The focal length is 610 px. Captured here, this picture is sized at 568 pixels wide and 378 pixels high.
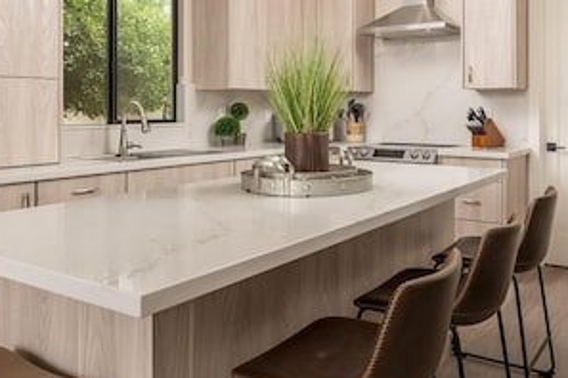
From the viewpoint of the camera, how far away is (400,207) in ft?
5.42

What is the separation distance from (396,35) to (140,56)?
6.70 ft

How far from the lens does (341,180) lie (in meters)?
1.89

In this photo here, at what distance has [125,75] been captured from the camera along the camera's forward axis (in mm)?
4059

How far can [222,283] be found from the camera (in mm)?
1111

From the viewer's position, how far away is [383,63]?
505 centimetres

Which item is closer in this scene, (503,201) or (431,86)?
(503,201)

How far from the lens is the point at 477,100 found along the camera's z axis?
460 cm

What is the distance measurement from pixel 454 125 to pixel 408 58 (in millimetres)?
683

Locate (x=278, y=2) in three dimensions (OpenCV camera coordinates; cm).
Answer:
(-4, -147, 462)

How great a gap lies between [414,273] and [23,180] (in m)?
1.74

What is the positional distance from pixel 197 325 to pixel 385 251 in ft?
3.55

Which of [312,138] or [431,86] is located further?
[431,86]

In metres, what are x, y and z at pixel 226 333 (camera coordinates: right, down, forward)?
(-0.14, 0.34, 1.55)

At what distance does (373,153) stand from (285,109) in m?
2.66

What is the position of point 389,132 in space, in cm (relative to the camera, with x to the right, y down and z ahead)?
(89, -49, 509)

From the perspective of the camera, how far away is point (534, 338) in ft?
10.2

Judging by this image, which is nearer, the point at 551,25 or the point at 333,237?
the point at 333,237

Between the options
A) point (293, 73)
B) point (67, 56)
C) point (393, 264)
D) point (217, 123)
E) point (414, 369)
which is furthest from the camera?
point (217, 123)

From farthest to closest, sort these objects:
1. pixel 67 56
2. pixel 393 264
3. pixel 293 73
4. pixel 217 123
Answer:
1. pixel 217 123
2. pixel 67 56
3. pixel 393 264
4. pixel 293 73

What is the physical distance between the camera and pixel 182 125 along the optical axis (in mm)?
4433

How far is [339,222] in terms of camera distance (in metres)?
1.46

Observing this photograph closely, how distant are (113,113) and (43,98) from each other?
0.96m
